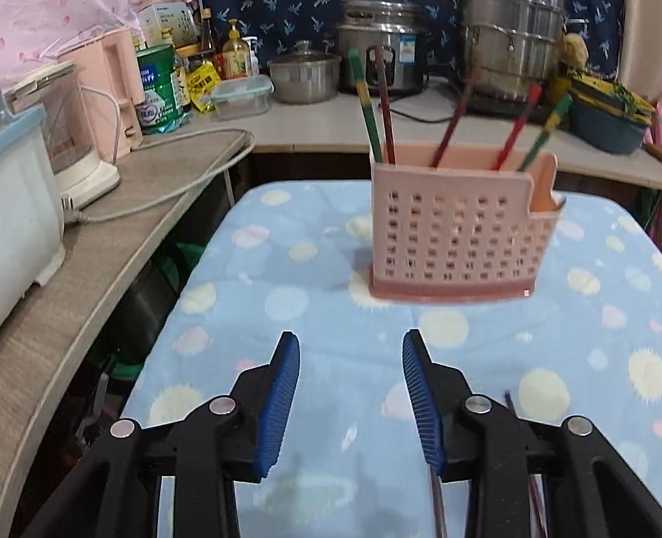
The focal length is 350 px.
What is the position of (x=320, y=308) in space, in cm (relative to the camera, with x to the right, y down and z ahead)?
(-1.1, 4.0, 35.1)

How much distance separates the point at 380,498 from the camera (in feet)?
0.683

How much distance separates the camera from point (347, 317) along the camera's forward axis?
34.0 cm

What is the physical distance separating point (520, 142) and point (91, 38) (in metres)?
0.980

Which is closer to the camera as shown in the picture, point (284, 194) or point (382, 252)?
point (382, 252)

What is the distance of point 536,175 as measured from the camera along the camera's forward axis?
30.2 cm

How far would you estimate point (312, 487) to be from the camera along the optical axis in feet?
0.716

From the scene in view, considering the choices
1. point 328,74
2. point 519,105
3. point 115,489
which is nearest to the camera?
point 115,489

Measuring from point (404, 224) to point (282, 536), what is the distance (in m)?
0.270

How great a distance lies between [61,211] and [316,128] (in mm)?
494

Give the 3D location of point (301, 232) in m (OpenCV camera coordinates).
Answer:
(-0.039, -0.047, 0.448)

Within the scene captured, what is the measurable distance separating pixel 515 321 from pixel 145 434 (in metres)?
0.335

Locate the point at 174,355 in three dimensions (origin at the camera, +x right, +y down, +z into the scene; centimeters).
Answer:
(-15.5, 8.6, 31.2)

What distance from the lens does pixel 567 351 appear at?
276 mm

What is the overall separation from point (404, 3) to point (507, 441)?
0.927 m

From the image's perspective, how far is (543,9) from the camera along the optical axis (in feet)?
1.593

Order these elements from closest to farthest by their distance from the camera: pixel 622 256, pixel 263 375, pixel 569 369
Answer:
pixel 263 375, pixel 569 369, pixel 622 256

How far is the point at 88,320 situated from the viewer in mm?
263

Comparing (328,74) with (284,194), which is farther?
(328,74)

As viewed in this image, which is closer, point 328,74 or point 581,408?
point 581,408

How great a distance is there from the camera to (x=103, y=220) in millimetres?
385

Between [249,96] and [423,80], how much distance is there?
18.52 inches

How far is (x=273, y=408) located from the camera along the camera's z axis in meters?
0.083
